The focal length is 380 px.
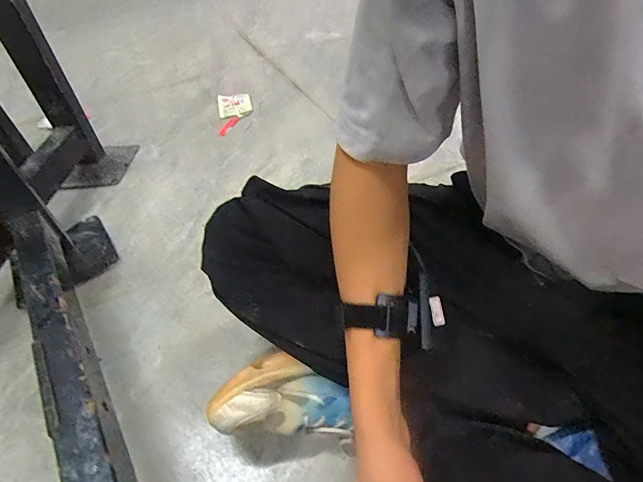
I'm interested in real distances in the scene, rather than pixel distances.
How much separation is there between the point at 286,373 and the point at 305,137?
632mm

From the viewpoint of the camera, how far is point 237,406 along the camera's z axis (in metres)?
0.39

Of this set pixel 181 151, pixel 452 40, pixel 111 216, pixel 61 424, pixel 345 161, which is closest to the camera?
pixel 452 40

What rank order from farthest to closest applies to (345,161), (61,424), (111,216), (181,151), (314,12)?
(314,12)
(181,151)
(111,216)
(61,424)
(345,161)

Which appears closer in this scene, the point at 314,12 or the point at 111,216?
the point at 111,216

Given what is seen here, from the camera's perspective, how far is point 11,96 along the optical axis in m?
1.03

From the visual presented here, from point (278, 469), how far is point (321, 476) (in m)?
0.05

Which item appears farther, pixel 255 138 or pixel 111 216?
pixel 255 138

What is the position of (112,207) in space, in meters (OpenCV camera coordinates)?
(-0.427, -0.068, 0.786)

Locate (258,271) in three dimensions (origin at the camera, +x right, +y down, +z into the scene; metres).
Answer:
(-0.068, 0.033, 0.413)

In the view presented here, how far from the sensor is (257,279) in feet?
1.35

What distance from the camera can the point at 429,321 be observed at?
339 mm

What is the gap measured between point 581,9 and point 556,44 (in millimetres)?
18

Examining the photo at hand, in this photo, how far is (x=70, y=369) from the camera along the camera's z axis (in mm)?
398

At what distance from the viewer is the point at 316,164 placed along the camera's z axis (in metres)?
0.82

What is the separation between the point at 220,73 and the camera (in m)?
1.24

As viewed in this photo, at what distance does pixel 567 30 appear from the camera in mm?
193

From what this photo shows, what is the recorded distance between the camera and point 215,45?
1.43 m

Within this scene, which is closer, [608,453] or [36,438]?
[608,453]

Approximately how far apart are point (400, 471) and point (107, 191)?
799 mm

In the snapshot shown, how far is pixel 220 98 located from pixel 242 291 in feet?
2.76

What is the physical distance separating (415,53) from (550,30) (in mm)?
74

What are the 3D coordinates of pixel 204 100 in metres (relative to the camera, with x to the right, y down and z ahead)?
(-0.338, -0.405, 1.111)
